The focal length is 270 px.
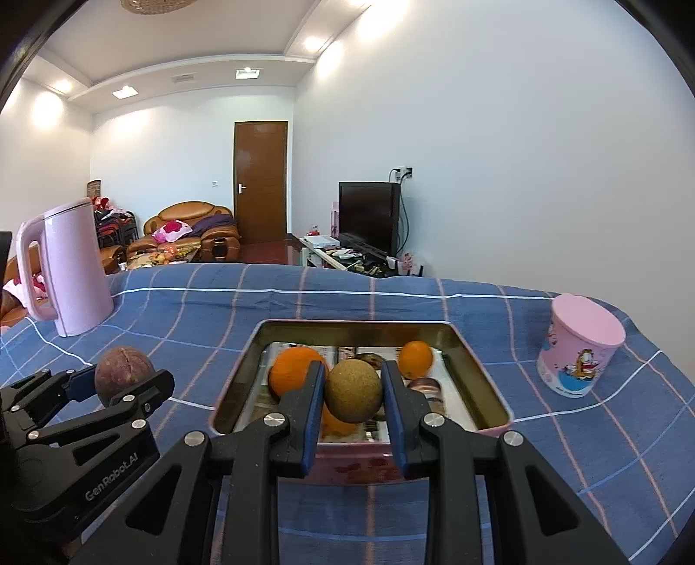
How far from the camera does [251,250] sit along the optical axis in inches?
146.84

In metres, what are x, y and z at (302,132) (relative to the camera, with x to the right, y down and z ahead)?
(-0.706, -2.424, 3.300)

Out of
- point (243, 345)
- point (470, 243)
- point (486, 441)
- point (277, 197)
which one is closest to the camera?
point (486, 441)

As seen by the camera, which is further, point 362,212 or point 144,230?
point 144,230

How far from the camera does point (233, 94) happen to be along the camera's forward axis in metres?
3.044

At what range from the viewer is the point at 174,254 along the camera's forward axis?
173.5 centimetres

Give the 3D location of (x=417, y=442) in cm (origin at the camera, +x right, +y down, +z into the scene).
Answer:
(2.0, 4.3, 7.0)

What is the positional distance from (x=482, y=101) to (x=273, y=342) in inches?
53.52

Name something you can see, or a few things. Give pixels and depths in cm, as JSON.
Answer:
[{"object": "brown kiwi", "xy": [353, 393], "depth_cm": 10.2}, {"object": "tin", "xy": [474, 363], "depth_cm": 20.7}]

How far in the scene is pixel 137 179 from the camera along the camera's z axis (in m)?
2.823

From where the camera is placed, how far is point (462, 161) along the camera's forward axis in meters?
1.115

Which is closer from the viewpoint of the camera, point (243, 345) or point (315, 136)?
point (243, 345)

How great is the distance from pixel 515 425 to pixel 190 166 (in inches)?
179.39

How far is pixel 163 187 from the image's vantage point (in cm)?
311.1

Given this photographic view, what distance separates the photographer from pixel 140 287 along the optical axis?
357 millimetres

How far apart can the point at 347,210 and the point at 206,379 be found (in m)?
1.903

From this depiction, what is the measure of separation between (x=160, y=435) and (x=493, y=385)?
0.890ft

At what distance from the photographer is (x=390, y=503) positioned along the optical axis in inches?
5.33
